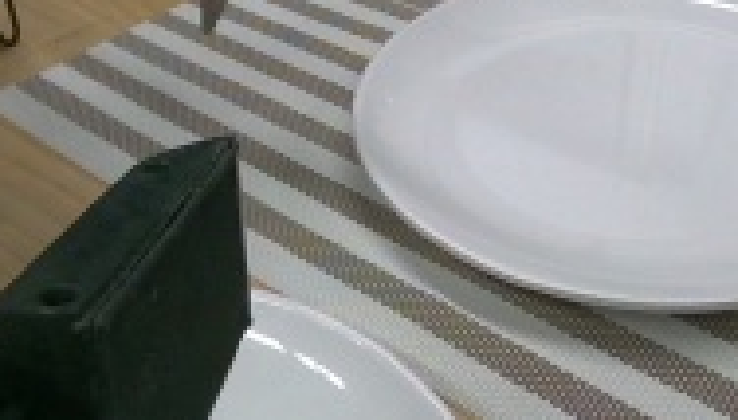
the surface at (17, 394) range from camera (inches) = 2.8
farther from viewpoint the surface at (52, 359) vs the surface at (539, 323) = surface at (539, 323)
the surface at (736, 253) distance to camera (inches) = 9.7
